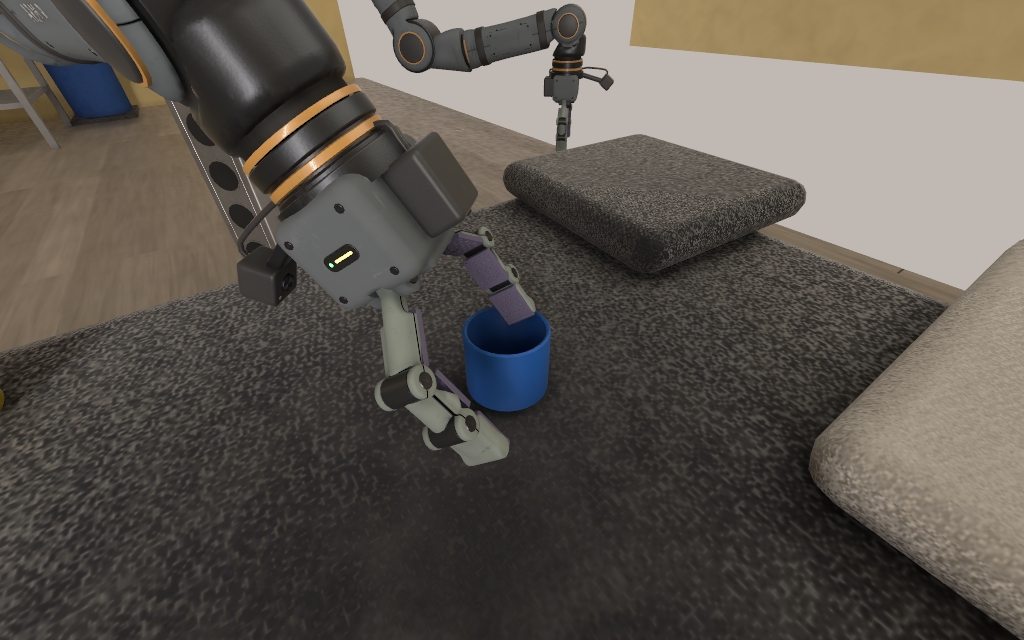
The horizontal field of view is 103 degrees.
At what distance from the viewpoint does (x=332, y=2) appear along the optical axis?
530.7 centimetres

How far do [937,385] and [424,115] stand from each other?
4564 millimetres

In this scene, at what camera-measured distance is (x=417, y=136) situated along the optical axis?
3539mm

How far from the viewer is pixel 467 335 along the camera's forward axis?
0.294m

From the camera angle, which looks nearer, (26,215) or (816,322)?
(816,322)

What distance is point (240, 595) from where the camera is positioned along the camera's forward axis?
0.689 feet

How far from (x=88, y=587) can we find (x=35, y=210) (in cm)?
354.6

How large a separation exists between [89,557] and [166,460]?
2.35 inches

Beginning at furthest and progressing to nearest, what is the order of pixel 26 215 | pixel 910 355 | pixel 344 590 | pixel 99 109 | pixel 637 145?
pixel 99 109 > pixel 26 215 > pixel 637 145 > pixel 910 355 > pixel 344 590

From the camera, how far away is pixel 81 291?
1.759m

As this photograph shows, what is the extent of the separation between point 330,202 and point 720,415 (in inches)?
10.91

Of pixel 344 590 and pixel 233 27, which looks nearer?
pixel 233 27

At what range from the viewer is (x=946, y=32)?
507.4 centimetres

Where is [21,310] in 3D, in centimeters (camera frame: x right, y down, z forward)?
(-197.0, -3.8, 166.0)

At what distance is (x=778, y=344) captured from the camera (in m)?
0.346

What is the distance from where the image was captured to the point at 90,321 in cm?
159.1

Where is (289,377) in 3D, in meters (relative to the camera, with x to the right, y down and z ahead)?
(-0.178, 0.046, 0.330)

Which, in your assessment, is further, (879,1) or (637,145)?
(879,1)

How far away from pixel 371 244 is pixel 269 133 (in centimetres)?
5.5

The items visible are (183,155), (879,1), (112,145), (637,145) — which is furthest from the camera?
(879,1)

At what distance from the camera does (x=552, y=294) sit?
41.1 centimetres

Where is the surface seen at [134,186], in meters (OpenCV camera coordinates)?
(-2.509, -0.887, 2.746)

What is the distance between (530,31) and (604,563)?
36.53 inches
